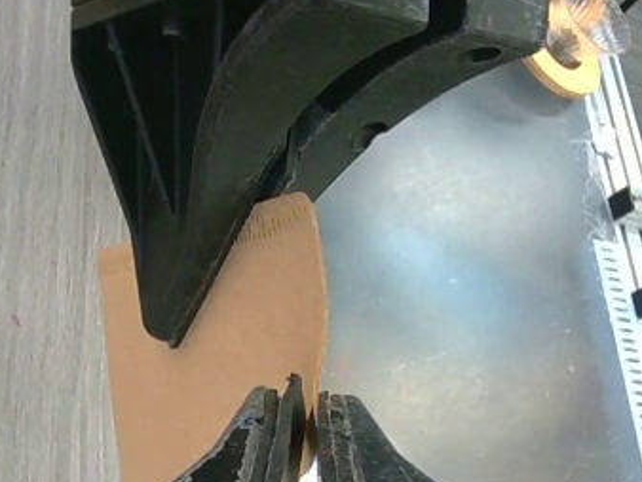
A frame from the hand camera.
Question: camera to point (344, 133) distance pls
A rough figure will do.
Answer: 15 centimetres

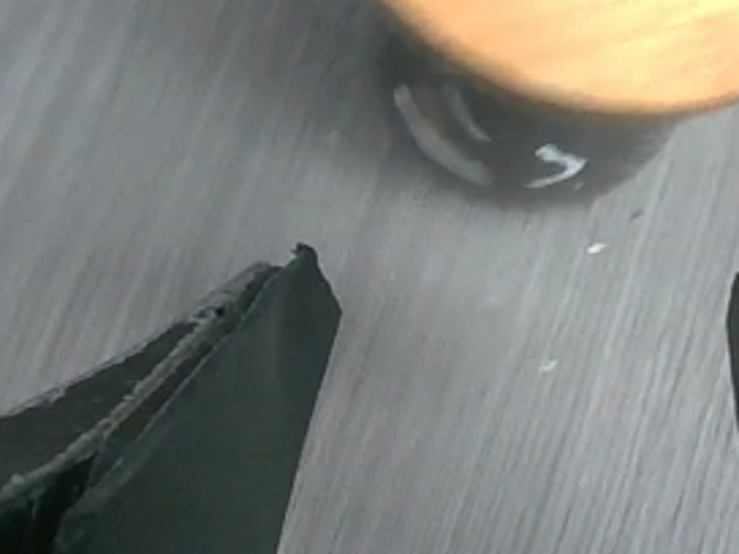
Question: camera to point (715, 150) distance pls
A rough figure will do.
Answer: 29 centimetres

